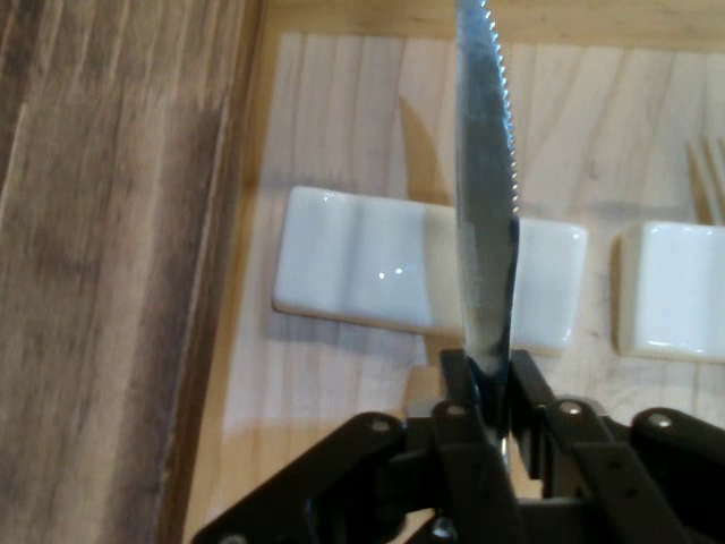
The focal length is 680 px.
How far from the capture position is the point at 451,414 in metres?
0.14

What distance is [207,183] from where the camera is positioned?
0.15m

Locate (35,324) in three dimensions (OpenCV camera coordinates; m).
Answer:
(-0.070, 0.011, 0.148)

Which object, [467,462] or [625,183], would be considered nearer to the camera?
[467,462]

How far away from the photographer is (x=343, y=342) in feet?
0.82

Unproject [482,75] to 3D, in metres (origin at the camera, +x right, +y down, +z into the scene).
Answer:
(0.026, -0.043, 0.150)

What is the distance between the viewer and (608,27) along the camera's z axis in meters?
0.25

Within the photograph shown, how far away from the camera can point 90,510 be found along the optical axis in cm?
13.8

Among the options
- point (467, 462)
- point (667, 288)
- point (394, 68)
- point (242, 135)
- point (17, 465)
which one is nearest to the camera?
point (467, 462)

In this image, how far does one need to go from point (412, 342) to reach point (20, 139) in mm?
143

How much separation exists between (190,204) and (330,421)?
0.393ft

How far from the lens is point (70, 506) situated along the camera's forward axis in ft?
0.46

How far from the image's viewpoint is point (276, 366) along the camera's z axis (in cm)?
25.2

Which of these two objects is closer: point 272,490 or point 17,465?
point 272,490

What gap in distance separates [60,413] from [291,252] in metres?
0.11

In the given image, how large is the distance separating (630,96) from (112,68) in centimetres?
18.5

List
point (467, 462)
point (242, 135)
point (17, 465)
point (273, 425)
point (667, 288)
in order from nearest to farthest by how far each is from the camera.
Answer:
point (467, 462)
point (17, 465)
point (242, 135)
point (667, 288)
point (273, 425)

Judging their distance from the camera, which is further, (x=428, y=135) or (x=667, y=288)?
(x=428, y=135)

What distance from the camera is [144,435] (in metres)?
0.14

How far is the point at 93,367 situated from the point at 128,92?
0.207 ft

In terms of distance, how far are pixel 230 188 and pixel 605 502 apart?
10.2cm

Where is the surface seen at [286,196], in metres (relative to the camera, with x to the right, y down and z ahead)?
(-0.030, -0.029, 0.265)

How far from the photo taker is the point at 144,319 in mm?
146
